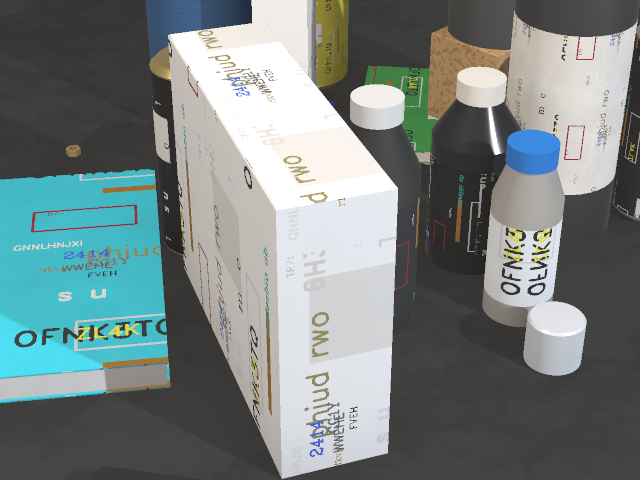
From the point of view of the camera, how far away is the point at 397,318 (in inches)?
29.03

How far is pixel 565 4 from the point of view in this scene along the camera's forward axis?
2.417 feet

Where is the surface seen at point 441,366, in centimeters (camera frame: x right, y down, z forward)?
(7.0, 7.3, 71.8)

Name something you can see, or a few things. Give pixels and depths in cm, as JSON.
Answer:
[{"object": "bottle", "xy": [467, 170], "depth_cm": 75.8}, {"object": "box", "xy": [286, 245], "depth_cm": 56.4}]

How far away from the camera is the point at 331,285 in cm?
58.5

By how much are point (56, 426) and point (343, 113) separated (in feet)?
1.341

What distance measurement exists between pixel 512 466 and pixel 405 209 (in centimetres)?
15.4

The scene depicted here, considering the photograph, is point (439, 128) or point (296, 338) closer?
point (296, 338)

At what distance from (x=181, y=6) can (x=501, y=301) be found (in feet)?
1.087

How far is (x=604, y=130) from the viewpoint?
785 mm

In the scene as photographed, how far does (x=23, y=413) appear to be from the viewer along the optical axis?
2.243 feet

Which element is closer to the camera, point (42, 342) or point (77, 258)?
point (42, 342)

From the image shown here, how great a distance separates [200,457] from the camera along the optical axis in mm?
654

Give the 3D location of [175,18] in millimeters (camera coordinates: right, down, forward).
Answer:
(-105, -162, 906)

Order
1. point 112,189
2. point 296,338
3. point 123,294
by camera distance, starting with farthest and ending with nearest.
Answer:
point 112,189, point 123,294, point 296,338

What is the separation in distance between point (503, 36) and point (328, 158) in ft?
1.143

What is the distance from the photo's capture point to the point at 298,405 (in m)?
0.617

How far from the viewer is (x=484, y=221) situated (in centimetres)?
77.6
